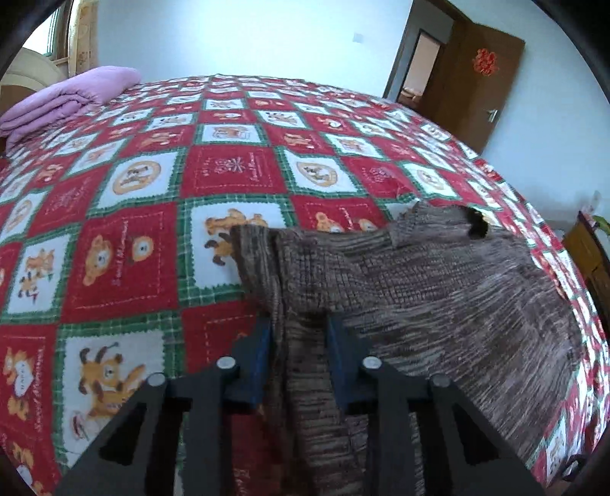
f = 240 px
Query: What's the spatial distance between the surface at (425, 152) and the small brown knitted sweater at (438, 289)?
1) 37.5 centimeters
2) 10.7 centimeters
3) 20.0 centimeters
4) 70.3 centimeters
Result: 1
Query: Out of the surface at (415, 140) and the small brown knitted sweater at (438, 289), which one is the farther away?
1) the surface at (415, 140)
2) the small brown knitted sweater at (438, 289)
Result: 1
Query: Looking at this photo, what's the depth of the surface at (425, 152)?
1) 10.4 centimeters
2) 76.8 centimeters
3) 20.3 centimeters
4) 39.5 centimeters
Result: 4
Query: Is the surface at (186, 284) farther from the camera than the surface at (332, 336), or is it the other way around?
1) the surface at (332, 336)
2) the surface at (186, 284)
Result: 2
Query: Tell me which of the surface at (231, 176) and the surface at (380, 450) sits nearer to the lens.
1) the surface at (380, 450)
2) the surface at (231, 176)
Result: 1
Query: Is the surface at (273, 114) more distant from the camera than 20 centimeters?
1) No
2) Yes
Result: 2
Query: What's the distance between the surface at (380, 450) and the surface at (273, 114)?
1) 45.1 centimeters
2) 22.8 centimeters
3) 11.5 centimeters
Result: 1
